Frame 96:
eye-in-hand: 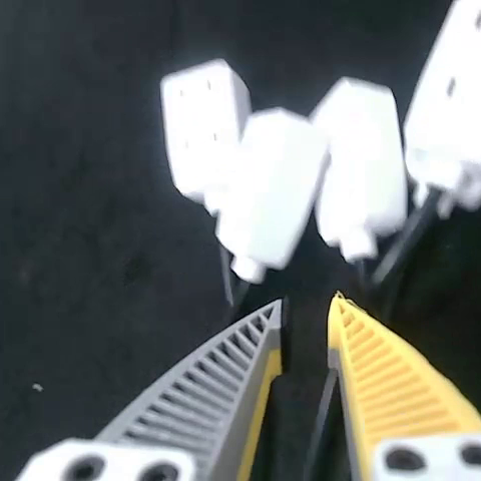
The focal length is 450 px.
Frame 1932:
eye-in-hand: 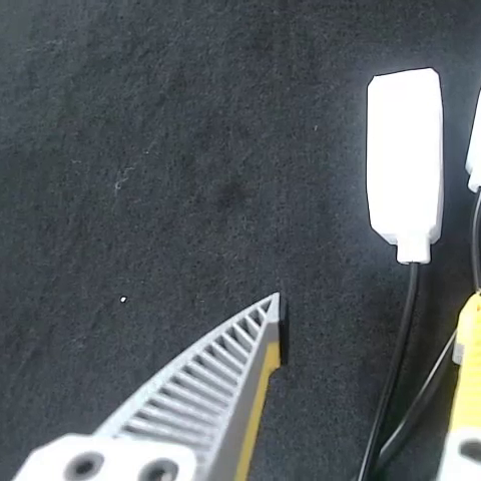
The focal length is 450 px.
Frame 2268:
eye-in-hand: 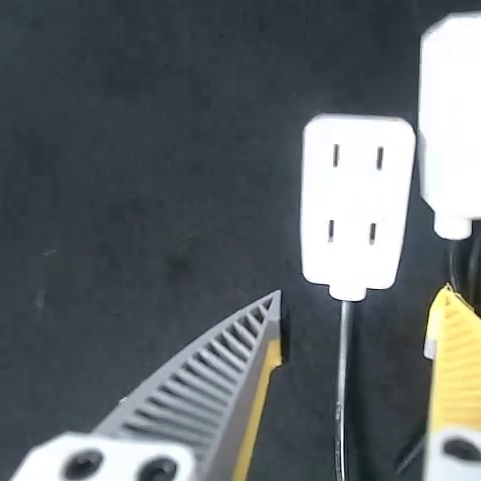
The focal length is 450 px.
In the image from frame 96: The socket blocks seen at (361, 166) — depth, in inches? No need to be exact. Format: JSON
{"value_in": 6}
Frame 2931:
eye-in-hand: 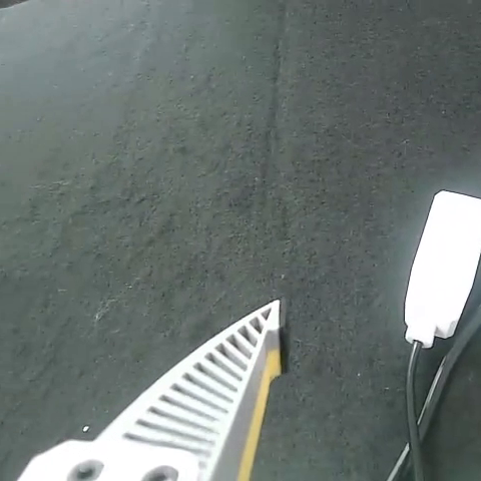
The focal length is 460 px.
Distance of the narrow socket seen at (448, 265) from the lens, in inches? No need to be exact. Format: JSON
{"value_in": 7}
